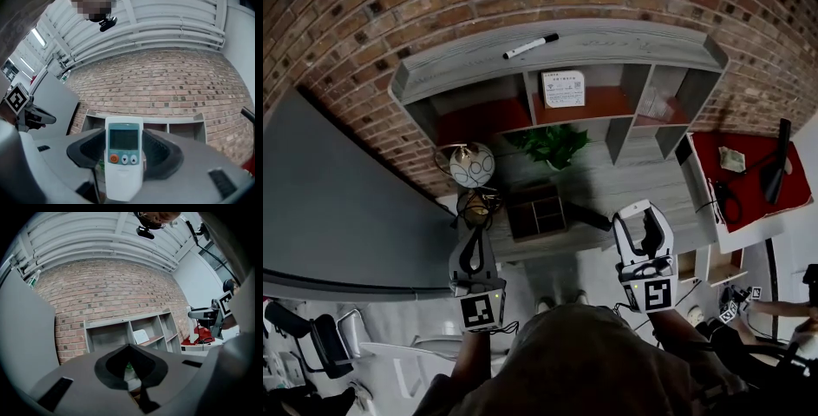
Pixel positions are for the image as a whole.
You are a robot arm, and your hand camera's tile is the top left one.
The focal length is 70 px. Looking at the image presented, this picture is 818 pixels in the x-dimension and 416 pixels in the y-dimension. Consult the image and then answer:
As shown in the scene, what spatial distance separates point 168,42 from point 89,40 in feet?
6.007

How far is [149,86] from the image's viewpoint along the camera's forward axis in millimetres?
679

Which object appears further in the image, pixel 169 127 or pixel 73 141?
pixel 169 127

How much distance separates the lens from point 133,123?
0.354 ft

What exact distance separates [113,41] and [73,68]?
1893 millimetres

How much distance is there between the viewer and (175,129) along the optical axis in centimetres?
43.6

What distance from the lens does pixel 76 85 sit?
3.747 feet

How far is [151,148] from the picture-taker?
0.089 metres

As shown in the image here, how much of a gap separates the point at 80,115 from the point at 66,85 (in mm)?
1218

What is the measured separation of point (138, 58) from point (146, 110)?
0.849 metres

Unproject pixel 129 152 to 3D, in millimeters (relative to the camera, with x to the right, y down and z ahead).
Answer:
(4, 85, 101)

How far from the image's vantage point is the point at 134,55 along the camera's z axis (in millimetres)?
1034

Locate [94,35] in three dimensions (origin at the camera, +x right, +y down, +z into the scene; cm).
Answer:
(-77.3, -156.6, 109.6)

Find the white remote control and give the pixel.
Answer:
(123, 156)

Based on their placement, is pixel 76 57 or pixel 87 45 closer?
pixel 87 45

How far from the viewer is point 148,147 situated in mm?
96

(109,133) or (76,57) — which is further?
(76,57)

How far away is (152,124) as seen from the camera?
17.72 inches
